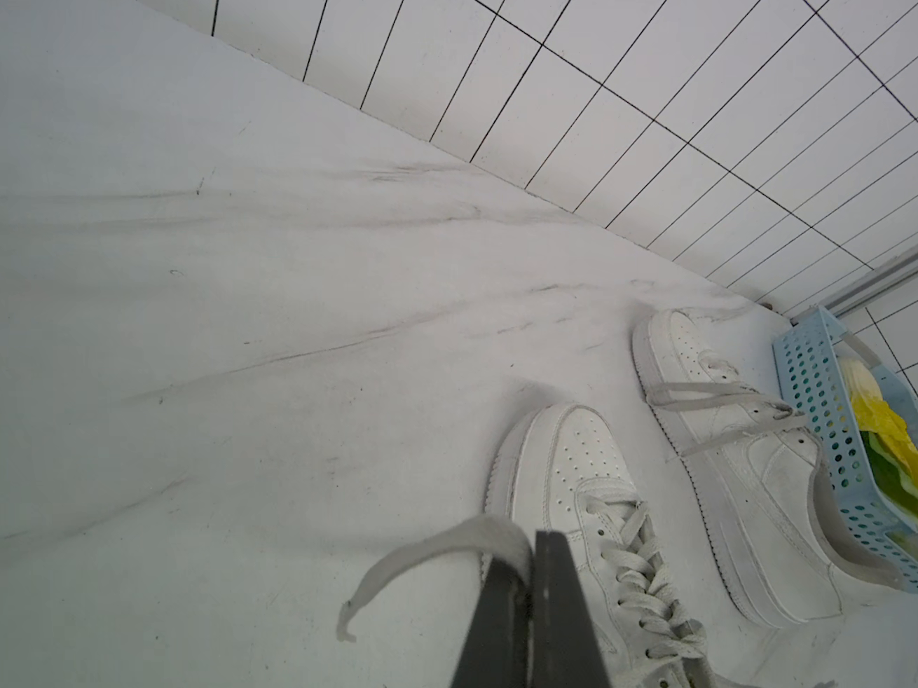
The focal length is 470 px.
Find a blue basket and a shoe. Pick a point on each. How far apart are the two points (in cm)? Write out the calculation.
Blue basket: pixel (804, 349), depth ~ 62.5 cm
Shoe: pixel (799, 571), depth ~ 33.9 cm
Offset across the image ~ 22.1 cm
Depth offset = 62.5 - 33.9 = 28.6 cm
Straight-line distance = sqrt(offset across the image**2 + depth offset**2) = sqrt(22.1**2 + 28.6**2) = 36.1 cm
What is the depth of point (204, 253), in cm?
29.6
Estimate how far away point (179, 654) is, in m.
0.20
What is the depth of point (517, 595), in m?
0.08
